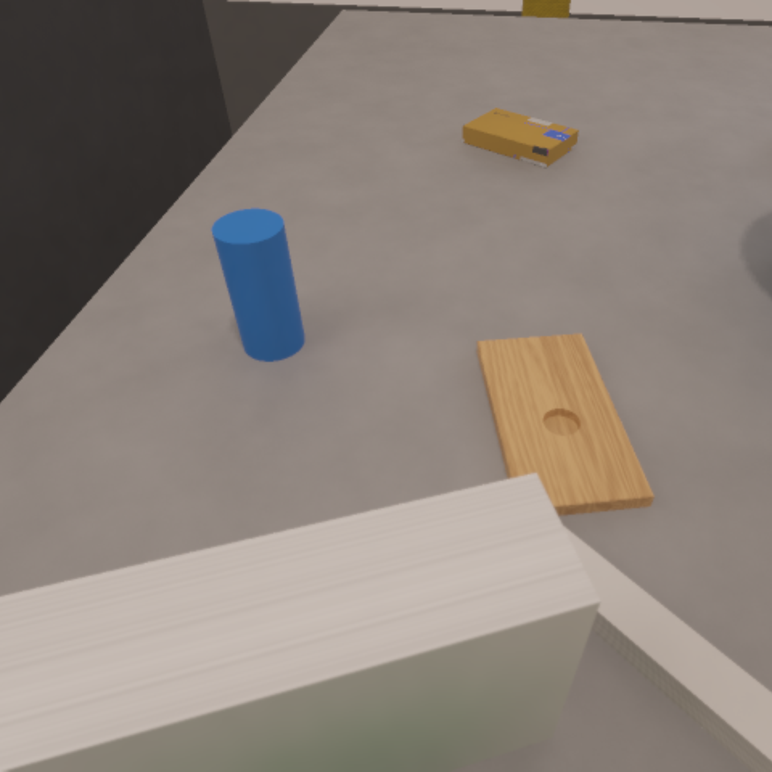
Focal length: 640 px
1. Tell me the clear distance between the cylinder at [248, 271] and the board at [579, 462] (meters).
0.10
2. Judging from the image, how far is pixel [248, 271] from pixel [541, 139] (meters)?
0.34
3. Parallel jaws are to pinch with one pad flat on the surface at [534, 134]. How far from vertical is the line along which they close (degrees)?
0
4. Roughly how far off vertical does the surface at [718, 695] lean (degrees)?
90
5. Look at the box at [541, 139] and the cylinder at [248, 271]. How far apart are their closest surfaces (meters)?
0.29
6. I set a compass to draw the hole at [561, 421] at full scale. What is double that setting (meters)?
0.02
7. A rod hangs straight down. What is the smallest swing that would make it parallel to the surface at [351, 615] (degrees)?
90
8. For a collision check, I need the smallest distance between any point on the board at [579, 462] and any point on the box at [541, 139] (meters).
0.24
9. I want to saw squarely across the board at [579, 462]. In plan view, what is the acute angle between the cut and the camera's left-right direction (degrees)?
0
